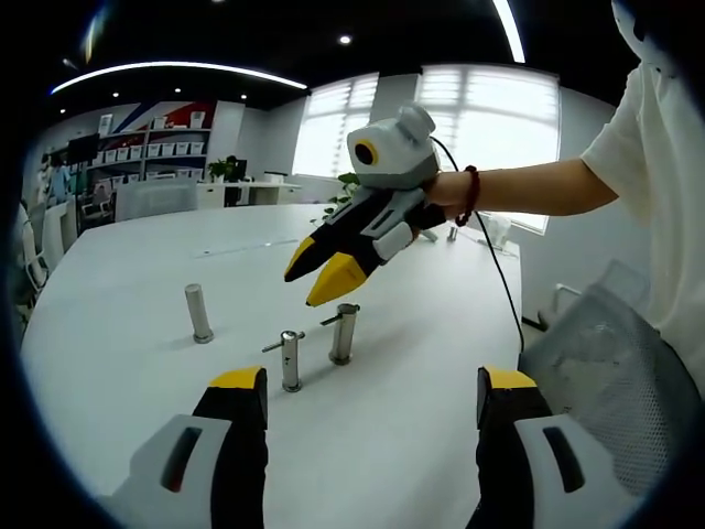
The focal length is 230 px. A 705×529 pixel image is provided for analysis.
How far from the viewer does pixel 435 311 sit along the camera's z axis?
14.87 inches

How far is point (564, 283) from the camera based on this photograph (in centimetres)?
165.0

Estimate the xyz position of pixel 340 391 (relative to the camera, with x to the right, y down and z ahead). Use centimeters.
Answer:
(-2.6, 11.5, 19.7)

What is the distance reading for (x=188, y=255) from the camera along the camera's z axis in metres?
0.40

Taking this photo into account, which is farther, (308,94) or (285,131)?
(285,131)

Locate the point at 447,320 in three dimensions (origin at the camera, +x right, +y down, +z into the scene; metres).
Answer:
(0.129, 0.083, 0.356)

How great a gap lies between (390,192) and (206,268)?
0.36 metres

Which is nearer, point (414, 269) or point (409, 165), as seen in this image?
point (409, 165)

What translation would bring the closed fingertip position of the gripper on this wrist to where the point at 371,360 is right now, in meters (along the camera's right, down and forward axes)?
(0.001, 0.044, 0.130)

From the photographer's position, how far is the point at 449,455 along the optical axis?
5.44 inches

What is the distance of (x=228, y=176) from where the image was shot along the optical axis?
9.193 ft

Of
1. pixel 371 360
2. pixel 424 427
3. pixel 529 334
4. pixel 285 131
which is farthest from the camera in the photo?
pixel 285 131

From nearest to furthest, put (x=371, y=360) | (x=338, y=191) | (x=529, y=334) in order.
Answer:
(x=371, y=360) → (x=529, y=334) → (x=338, y=191)

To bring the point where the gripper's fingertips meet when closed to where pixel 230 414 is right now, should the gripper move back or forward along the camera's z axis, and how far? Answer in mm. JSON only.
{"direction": "back", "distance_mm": 54}

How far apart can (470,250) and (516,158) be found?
168.7cm

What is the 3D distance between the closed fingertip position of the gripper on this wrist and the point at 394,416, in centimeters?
9.8

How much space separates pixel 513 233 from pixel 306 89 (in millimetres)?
4304

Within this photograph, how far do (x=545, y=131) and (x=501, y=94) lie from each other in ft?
2.07

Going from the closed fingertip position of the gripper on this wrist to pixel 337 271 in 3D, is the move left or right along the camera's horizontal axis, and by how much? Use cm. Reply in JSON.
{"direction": "left", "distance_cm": 2.7}

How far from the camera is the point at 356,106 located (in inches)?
114.63

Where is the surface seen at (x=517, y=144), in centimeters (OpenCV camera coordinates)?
(149.1, -123.9, 173.9)

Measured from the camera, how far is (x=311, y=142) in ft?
11.84

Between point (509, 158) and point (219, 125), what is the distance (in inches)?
212.41

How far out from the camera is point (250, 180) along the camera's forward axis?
3.29m

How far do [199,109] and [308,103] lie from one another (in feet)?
8.31

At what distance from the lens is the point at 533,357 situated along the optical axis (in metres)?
0.25
